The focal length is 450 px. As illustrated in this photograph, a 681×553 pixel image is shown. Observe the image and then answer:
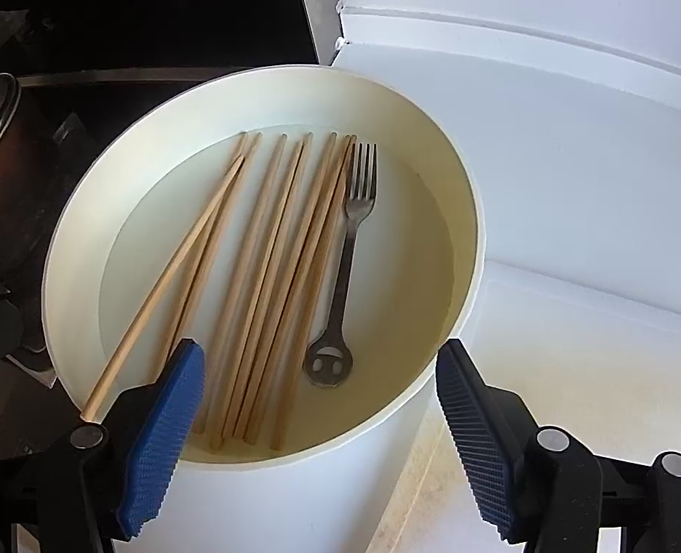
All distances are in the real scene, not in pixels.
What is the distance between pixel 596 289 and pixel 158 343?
0.30 m

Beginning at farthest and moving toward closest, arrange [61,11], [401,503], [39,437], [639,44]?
[61,11]
[639,44]
[39,437]
[401,503]

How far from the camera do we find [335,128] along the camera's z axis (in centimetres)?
34.5

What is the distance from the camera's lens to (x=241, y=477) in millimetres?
262

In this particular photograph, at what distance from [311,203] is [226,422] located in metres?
0.16

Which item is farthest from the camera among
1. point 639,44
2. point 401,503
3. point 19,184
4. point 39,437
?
point 639,44

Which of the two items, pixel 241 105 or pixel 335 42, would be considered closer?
pixel 241 105

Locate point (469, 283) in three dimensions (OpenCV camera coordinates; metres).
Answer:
(0.065, 0.004, 0.221)

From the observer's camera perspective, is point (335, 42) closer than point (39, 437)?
No

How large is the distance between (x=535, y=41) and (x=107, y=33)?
495 millimetres

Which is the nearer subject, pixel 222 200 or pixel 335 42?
pixel 222 200

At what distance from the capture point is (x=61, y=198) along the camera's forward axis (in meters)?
0.32

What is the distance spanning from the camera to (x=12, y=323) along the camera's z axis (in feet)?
0.42

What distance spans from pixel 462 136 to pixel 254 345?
24.3 centimetres

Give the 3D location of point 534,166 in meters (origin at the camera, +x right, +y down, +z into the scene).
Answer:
(0.161, -0.088, 0.338)

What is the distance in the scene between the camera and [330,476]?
0.26 metres

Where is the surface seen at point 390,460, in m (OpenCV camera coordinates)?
(0.031, 0.111, 0.254)

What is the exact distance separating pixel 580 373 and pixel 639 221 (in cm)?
14.4

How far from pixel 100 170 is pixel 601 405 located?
15.48 inches

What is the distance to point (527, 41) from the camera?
1.224 ft

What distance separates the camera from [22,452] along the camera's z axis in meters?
0.29

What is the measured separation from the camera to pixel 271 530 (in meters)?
0.24

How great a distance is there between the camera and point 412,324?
0.27m
